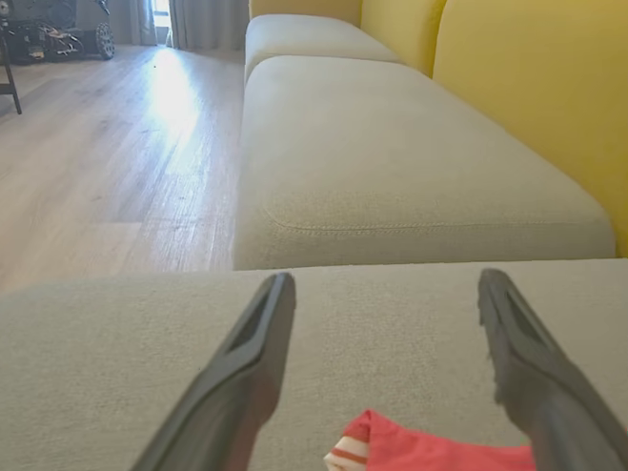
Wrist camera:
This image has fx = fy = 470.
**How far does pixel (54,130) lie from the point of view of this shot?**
about 1.8m

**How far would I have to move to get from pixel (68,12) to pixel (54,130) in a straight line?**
about 1.4m

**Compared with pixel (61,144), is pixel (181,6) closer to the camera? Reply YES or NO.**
NO

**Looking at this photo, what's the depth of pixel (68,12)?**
about 2.9m

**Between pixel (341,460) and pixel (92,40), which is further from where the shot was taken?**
pixel (92,40)

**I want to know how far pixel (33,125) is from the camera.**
about 1.9m

